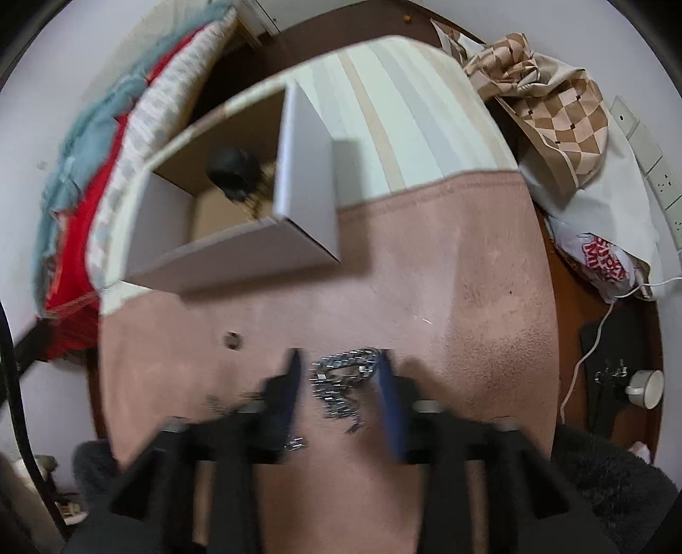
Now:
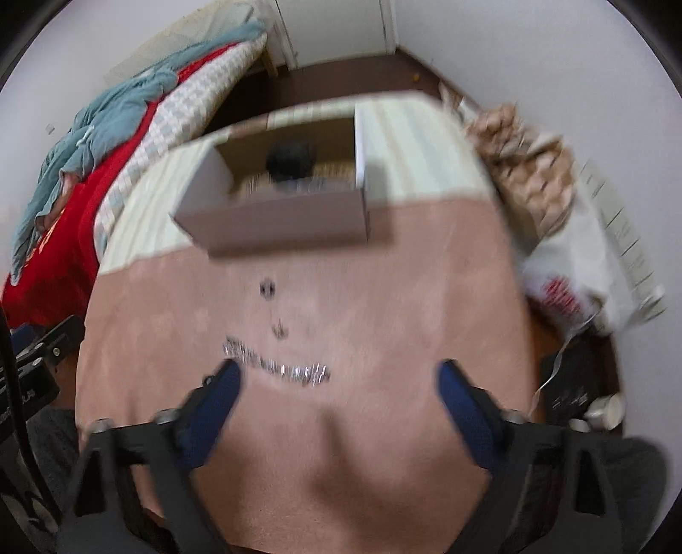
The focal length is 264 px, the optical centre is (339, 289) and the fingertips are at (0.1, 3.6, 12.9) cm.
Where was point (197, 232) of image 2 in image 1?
[153, 286]
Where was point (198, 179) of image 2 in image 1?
[143, 219]
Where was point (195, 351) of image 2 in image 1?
[184, 406]
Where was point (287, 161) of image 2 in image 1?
[225, 174]
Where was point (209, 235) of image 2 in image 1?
[165, 284]
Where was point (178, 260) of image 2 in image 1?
[156, 303]
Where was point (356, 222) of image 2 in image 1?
[309, 251]
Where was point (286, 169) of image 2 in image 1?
[231, 183]
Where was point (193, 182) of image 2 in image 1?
[138, 224]
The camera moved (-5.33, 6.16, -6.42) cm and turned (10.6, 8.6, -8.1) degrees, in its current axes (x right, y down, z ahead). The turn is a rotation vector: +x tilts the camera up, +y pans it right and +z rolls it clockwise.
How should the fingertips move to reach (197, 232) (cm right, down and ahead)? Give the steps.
Match in image 1: (153, 286)
Lens distortion: too large to triangulate
Depth by eye ≈ 23.3 cm
Right of the camera ≈ -14.3 cm
Down from the camera ≈ -5.8 cm
Offset = (right, down, depth) - fingertips = (-14.3, -5.8, 23.3) - (0.1, 3.6, 12.9) = (-14.4, -9.4, 10.4) cm
Would the fingertips close on that exact spot? no
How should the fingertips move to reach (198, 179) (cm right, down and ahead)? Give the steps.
Match in image 1: (143, 219)
Lens distortion: too large to triangulate
Depth by eye ≈ 24.2 cm
Right of the camera ≈ -15.5 cm
Down from the camera ≈ -12.1 cm
Offset = (right, down, depth) - fingertips = (-15.5, -12.1, 24.2) - (0.1, 3.6, 12.9) = (-15.6, -15.7, 11.3) cm
Would the fingertips close on that exact spot? no
